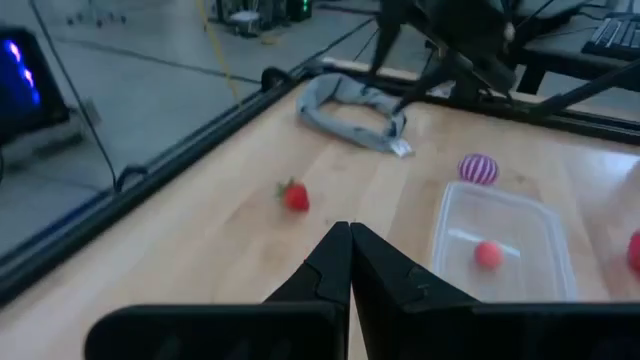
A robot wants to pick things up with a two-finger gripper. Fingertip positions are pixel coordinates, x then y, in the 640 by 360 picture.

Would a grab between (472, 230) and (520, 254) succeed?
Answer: No

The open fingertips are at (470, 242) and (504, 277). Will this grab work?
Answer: Yes

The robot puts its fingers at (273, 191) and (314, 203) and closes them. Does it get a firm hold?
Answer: Yes

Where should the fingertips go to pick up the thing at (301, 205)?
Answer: [[265, 189], [323, 206]]

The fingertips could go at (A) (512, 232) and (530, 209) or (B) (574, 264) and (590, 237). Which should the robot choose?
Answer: A

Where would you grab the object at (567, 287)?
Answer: [[518, 235], [567, 242]]

